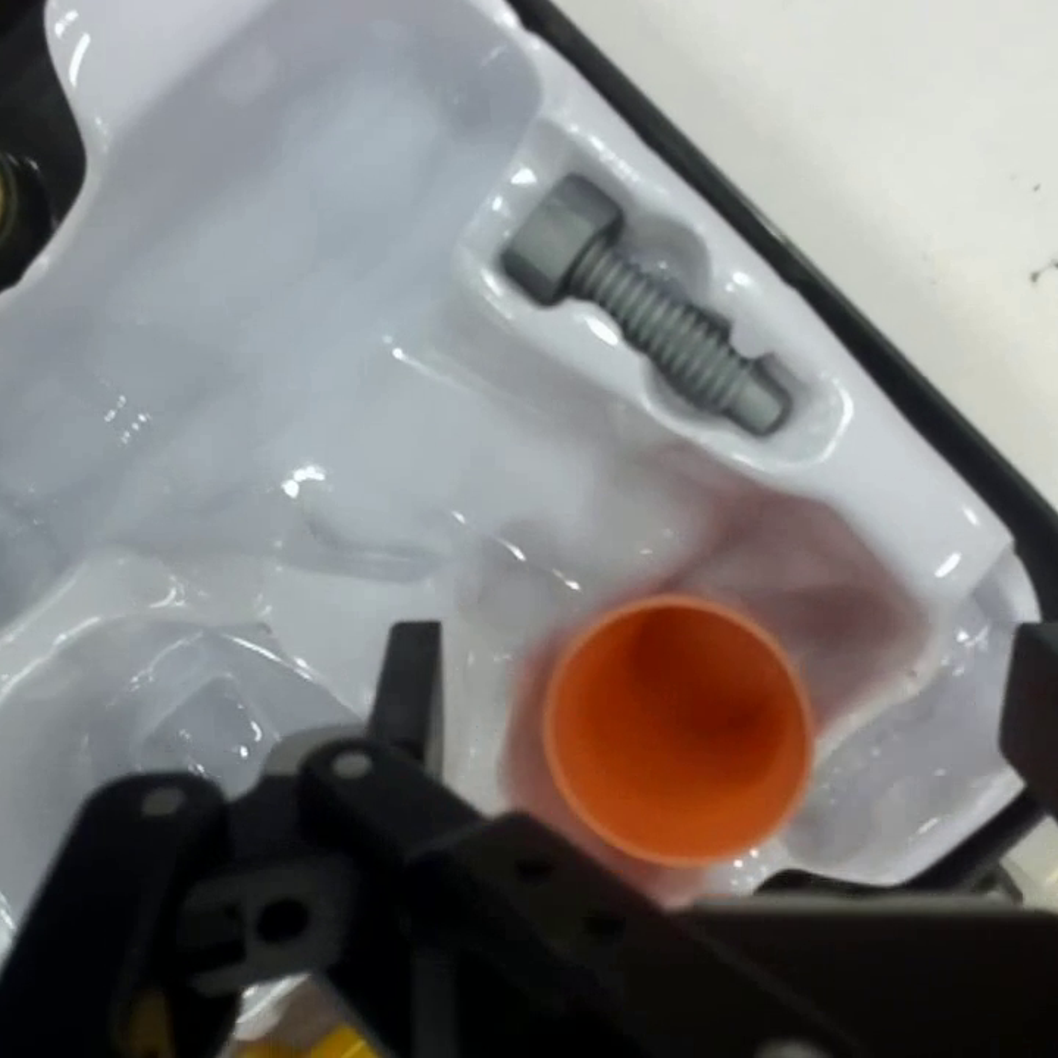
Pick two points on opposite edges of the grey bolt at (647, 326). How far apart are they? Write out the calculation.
True span ~ 5.3 cm
Edges: (531, 210), (757, 436)
Apparent span = sqrt((757 - 531)**2 + (436 - 210)**2) = 320 px
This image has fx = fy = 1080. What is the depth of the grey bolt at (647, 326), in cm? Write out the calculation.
Depth = focal length * true span / apparent span = 1080 * 5.3 / 320 = 17.9 cm
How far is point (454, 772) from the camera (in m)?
0.183
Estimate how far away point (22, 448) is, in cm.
20.5
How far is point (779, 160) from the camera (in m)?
0.229
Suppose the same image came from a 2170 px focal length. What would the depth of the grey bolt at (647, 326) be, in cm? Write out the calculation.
Depth = focal length * true span / apparent span = 2170 * 5.3 / 320 = 35.9 cm
